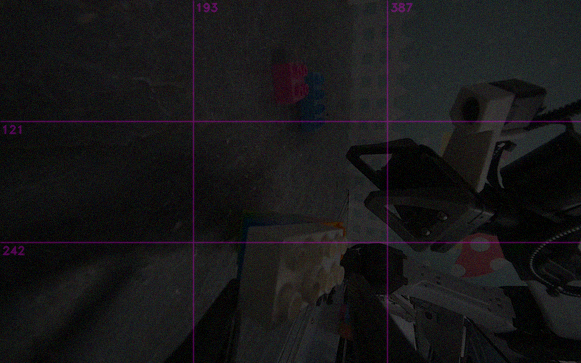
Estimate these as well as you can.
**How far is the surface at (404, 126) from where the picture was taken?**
About 60.1 cm

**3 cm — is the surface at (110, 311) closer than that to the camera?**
No

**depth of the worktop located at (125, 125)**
About 8.2 cm

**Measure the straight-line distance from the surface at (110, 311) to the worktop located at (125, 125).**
About 7.1 cm

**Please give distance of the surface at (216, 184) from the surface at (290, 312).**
About 8.3 cm

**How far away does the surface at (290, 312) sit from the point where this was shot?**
About 8.5 cm

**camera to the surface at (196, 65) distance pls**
About 11.0 cm

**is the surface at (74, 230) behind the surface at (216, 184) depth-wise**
No

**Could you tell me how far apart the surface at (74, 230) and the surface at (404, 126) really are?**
About 68.5 cm

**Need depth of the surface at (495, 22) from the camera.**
About 47.6 cm

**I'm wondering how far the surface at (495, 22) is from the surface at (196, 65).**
About 70.3 cm

